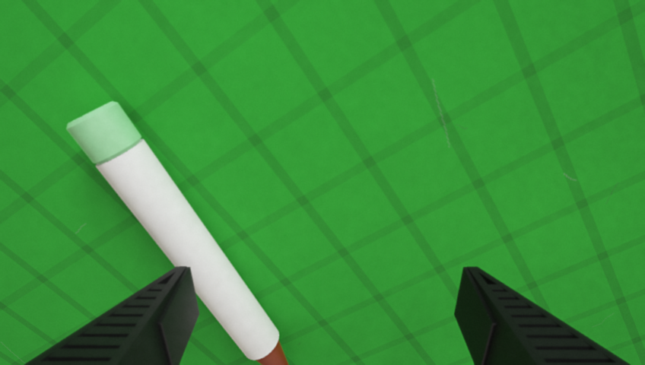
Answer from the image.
> Estimate the distance between the camera and pixel (298,228). Use centimetres.
~12.4 cm.
> what is distance of the marker near (176,227) to the camera
Use centimetres.
~10.9 cm.
> Less than 24 cm from the camera: is that where pixel (249,39) is? (yes/no)
Yes.
> I'm trying to figure out if pixel (611,254) or pixel (78,27) is closer to the camera. Which?
Pixel (78,27).
> How far into the scene is pixel (71,253), counting from the camera? Use centimetres.
~13.1 cm.
> Find the depth of pixel (165,46). Use centimetres.
~9.8 cm.
> How far back from the lens is pixel (614,247)? Use centimetres.
~12.6 cm.
> How far is pixel (71,253) from the marker near (176,227)? Use centimetres.
~5.1 cm.
